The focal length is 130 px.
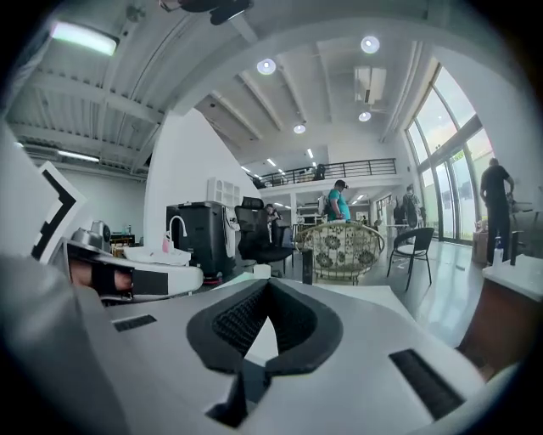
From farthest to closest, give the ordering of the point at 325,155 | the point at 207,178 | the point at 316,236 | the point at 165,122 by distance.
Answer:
1. the point at 325,155
2. the point at 207,178
3. the point at 165,122
4. the point at 316,236

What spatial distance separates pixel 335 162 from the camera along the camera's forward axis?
16.386ft

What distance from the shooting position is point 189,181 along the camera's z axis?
92.17 inches

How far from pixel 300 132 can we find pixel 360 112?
2.69 meters

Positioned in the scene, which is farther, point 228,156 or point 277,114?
point 277,114

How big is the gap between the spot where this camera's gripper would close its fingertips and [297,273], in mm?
1881

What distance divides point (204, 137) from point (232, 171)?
1256mm

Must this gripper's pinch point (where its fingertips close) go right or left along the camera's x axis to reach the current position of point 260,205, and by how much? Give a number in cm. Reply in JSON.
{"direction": "left", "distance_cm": 14.8}

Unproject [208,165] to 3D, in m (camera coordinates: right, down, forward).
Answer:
(-1.523, -1.219, 2.825)

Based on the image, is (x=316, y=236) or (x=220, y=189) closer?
(x=316, y=236)

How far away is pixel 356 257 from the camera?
54.0 cm

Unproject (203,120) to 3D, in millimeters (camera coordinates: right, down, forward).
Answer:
(-1729, -2431, 2606)

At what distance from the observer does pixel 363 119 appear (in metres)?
3.63

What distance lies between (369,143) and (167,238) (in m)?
7.00

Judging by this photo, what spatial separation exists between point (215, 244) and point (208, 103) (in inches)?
216.47

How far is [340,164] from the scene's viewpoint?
192.57 inches

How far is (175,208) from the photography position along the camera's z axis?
1516 millimetres

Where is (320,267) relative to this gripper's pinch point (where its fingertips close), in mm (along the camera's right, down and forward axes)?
(275, 228, 534)

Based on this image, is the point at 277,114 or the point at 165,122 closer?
the point at 165,122

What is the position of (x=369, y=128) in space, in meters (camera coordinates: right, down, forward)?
(4.272, -3.751, 4.092)

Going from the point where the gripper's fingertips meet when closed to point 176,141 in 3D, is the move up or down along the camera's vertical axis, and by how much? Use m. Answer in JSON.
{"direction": "up", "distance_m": 1.085}

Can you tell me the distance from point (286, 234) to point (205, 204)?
1.10 metres

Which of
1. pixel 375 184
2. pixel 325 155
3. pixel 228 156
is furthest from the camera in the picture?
pixel 325 155

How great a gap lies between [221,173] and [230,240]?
7.053 feet

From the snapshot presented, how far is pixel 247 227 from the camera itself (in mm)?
1583

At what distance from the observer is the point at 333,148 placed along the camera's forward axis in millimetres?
4906

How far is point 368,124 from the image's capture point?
4.04 m
